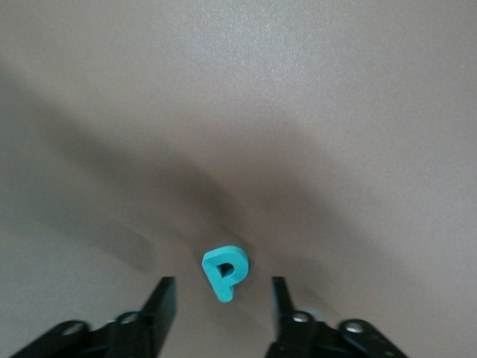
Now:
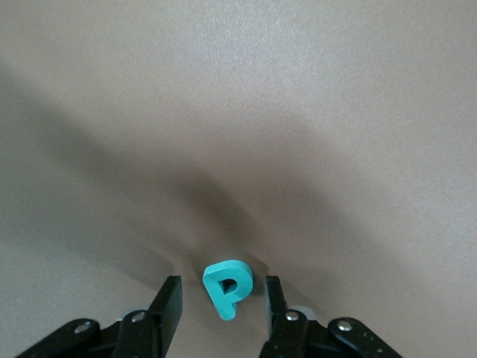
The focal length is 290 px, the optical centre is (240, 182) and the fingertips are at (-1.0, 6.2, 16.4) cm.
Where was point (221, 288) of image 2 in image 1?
[219, 272]
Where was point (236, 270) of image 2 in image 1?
[233, 255]
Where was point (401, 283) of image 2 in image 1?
[396, 280]
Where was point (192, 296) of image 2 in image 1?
[191, 280]
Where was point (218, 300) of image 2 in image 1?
[216, 283]
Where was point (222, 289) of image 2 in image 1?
[220, 272]
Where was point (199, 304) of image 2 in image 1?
[198, 287]
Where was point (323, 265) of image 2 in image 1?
[318, 258]
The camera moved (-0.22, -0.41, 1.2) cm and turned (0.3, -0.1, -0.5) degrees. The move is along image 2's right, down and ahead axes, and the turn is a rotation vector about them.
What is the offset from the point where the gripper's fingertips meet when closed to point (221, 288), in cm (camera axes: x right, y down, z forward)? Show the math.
Same point in image 1: (219, 272)
Lens distortion: small
With the camera's turn undone = (219, 272) rotated by (-0.3, 0.1, 0.5) degrees = (219, 273)
Parallax in y = 273 - 288 = -15 px
Pixels from centre = 273 - 182 = 91 px
Depth = (focal length × move down - pixels from centre × move ahead) / parallax = (290 × (-0.41) - 91 × 1.2) / (-15) = (-118.9 - 109.2) / (-15) = -228.1 / (-15) = 15.2 cm
Right of the camera = (x - centre x) × depth / focal length = (221 - 240) × 15.2 / 290 = -1.0 cm
Down from the camera = (y - centre y) × depth / focal length = (288 - 182) × 15.2 / 290 = 5.6 cm
From the fingertips = (right, down, depth) - fingertips = (-1.0, 5.6, 15.2) - (-1.0, 6.2, 16.4) = (0.0, -0.6, -1.2) cm
Would the fingertips close on that exact spot? yes
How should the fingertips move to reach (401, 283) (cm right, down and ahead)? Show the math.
Same point in image 1: (396, 280)
Lens distortion: small
With the camera's turn undone = (396, 280) rotated by (-0.3, 0.1, 0.5) degrees = (396, 283)
Parallax in x = 396 - 401 = -5 px, too small to triangulate
Depth by eye ≈ 15.8 cm
Right of the camera ≈ 8.9 cm
Down from the camera ≈ 5.6 cm
From the fingertips = (right, down, depth) - fingertips = (8.9, 5.6, 15.8) - (-1.0, 6.2, 16.4) = (9.9, -0.6, -0.6) cm
Would the fingertips close on that exact spot? no
